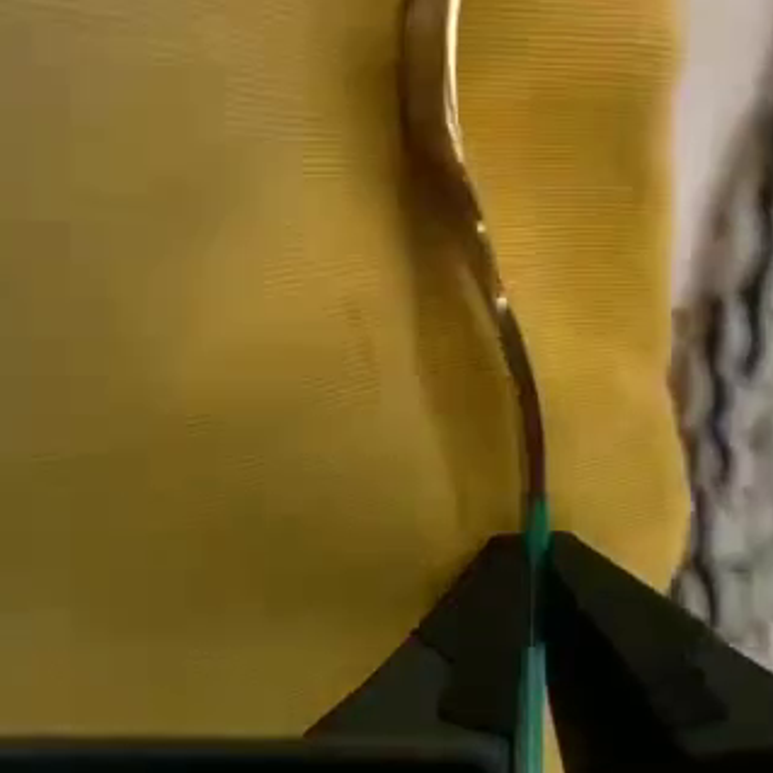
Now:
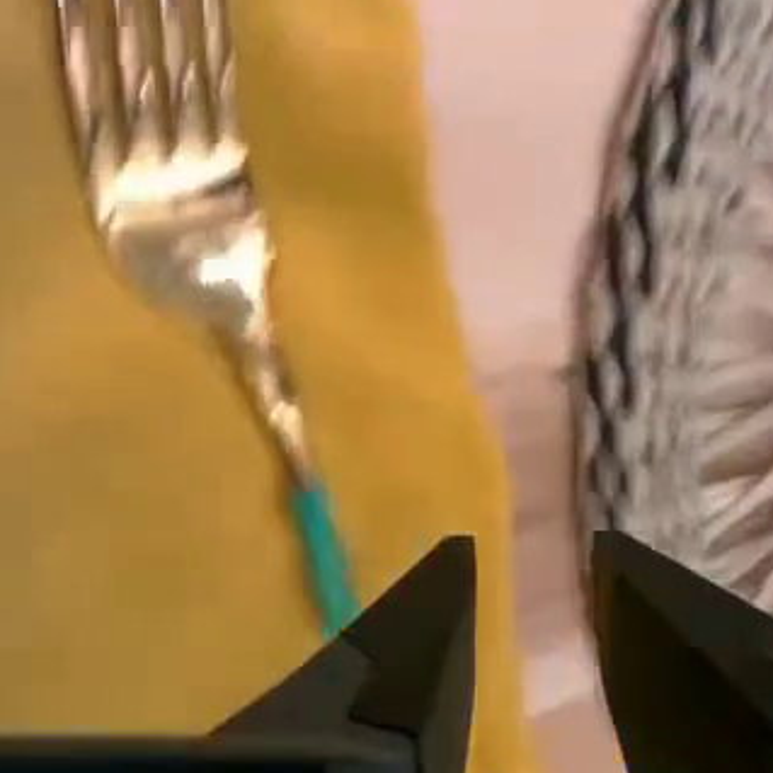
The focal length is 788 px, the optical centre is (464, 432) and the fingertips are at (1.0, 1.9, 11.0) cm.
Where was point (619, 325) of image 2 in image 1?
[758, 268]
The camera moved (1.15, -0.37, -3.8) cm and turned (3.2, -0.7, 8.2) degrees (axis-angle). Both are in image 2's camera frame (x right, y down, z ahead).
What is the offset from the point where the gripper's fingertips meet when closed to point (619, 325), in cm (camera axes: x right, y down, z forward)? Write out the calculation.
Same point in image 1: (758, 268)
Lens distortion: small
With the camera's turn undone = (758, 268) rotated by (-3.2, 0.7, -8.2) degrees = (742, 272)
Parallax in x = 742 - 619 = 123 px
Pixels from centre = 742 - 464 = 278 px
Depth = (focal length * move right - pixels from centre * move ahead) / parallax = (788 * 1.15 - 278 * (-3.8)) / 123 = (906.2 - (-1056.4)) / 123 = 1962.6 / 123 = 16.0 cm
Right of the camera = (x - centre x) * depth / focal length = (619 - 464) * 16.0 / 788 = 3.1 cm
Down from the camera = (y - centre y) * depth / focal length = (325 - 432) * 16.0 / 788 = -2.2 cm
Offset = (right, down, depth) - fingertips = (3.1, -2.2, 16.0) - (1.0, 1.9, 11.0) = (2.1, -4.1, 5.0) cm
Between the fingers? no
